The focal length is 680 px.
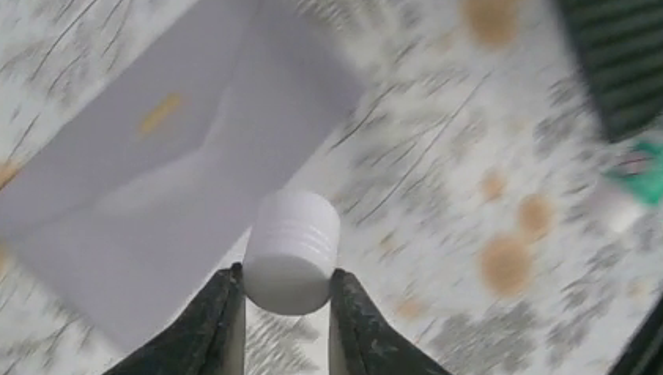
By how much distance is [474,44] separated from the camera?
473 millimetres

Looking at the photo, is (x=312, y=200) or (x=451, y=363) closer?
(x=312, y=200)

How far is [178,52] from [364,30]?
0.12m

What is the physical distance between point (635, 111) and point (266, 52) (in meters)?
0.28

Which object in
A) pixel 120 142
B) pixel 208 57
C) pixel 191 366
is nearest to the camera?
pixel 191 366

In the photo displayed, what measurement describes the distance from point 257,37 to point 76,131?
122 millimetres

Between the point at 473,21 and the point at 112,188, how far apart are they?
0.27 metres

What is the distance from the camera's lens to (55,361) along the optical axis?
338mm

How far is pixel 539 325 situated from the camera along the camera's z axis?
45.7cm

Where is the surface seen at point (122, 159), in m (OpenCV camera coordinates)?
(-0.115, -0.015, 0.367)

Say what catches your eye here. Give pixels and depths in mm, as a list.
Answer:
- white cap [290,252]: 137 mm

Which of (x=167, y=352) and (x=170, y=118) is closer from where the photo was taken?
(x=167, y=352)

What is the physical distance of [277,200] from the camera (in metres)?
0.15

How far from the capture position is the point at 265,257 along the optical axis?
13.8cm

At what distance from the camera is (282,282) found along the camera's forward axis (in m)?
0.14

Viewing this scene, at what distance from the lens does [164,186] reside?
1.224 ft

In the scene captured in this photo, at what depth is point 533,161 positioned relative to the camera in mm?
477

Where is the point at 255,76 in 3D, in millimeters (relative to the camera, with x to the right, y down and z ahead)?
(-46, -66, 405)
